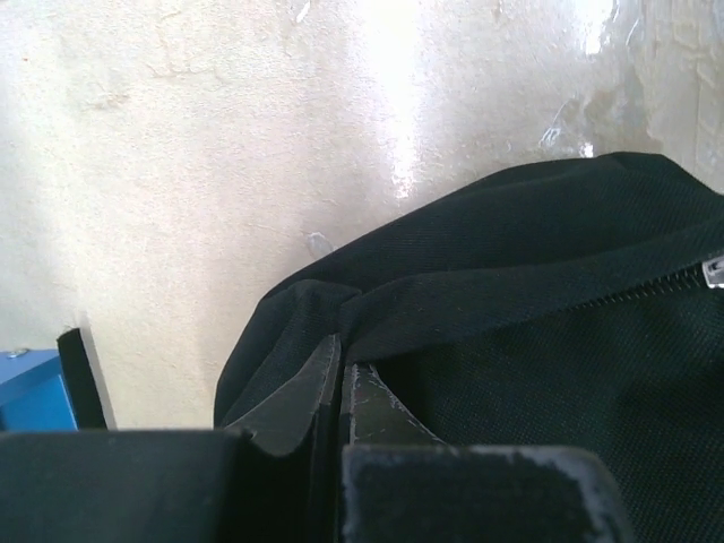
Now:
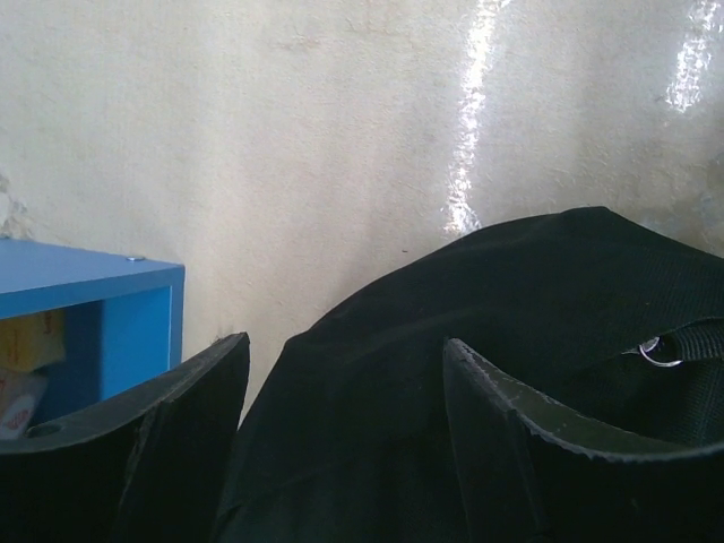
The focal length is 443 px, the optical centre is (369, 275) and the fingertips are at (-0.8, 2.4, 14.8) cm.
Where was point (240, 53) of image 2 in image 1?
[52, 122]
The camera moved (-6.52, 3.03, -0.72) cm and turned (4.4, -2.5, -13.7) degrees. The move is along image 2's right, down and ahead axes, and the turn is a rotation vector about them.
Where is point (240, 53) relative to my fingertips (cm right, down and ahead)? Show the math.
Match in image 1: (52, 122)
Lens distortion: small
Corrected for the turn = (52, 122) rotated by (-4.4, 2.5, 13.7) degrees = (127, 99)
Disparity in x = 127 - 240 = -113 px
Pixels from centre = 127 - 369 = -242 px
Depth = (focal length * move right - pixels from centre * move ahead) / disparity = (443 * (-6.52) - (-242) * (-0.72)) / (-113) = (-2888.36 - 174.24) / (-113) = -3062.6 / (-113) = 27.1 cm
Right of the camera ~ -8.0 cm
Down from the camera ~ -13.7 cm
From the fingertips = (right, down, depth) - fingertips = (-8.0, -13.7, 27.1) - (-0.8, 2.4, 14.8) = (-7.2, -16.1, 12.3) cm
Would the fingertips close on that exact spot? no
